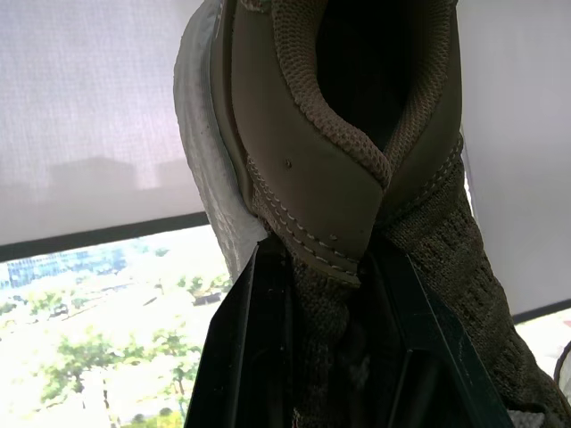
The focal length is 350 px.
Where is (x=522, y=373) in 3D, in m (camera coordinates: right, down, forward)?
(0.067, 0.044, 0.098)

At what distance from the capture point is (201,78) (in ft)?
0.322

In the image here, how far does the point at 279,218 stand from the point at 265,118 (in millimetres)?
20

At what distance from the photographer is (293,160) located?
0.215 ft

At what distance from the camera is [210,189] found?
0.339 ft

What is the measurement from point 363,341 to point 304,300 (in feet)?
0.054

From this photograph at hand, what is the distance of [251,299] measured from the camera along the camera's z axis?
0.065 metres

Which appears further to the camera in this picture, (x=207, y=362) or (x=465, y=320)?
(x=465, y=320)

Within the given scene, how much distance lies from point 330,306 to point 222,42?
0.061 metres

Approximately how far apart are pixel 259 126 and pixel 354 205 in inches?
0.96

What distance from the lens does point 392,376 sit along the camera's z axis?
6.5 centimetres

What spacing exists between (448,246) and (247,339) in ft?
0.188

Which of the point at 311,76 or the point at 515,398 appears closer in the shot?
the point at 311,76

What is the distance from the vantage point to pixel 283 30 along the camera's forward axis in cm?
6.2

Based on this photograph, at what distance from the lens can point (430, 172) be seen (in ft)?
0.260

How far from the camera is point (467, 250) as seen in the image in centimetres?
9.2

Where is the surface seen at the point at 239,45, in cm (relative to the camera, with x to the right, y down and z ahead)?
(-0.9, -3.4, 6.9)

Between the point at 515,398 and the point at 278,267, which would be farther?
the point at 515,398

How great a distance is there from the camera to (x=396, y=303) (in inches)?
2.55

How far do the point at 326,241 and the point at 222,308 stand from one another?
0.078ft

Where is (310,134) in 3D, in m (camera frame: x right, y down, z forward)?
(0.004, -0.015, 0.062)
